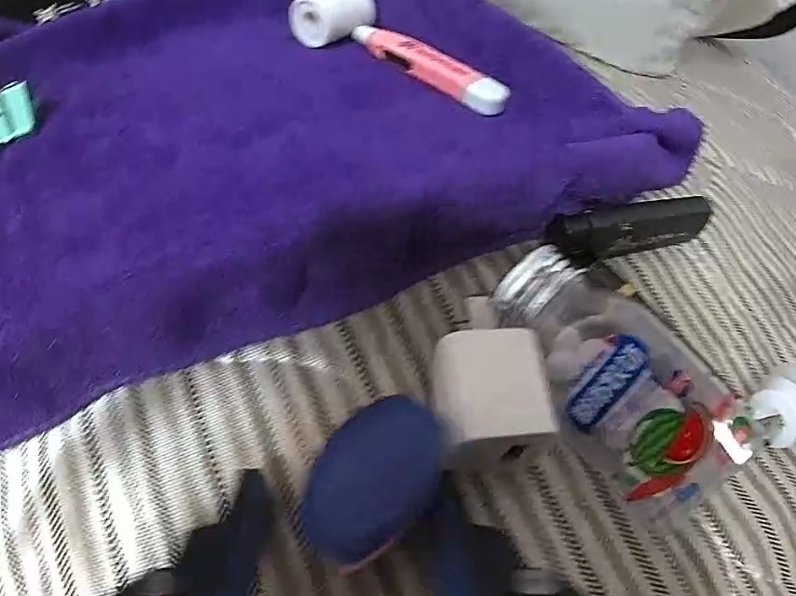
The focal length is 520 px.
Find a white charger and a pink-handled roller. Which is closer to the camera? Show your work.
White charger: at (490, 386), depth ≈ 11.7 cm
Pink-handled roller: at (340, 13), depth ≈ 21.6 cm
Depths: 11.7 < 21.6
Closer: white charger
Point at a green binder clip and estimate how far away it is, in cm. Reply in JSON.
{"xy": [2, 116], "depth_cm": 18.5}
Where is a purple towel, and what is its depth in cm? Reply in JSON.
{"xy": [214, 187], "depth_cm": 17.5}
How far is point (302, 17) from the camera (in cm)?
22.2
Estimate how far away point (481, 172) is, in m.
0.134
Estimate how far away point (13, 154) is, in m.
0.188
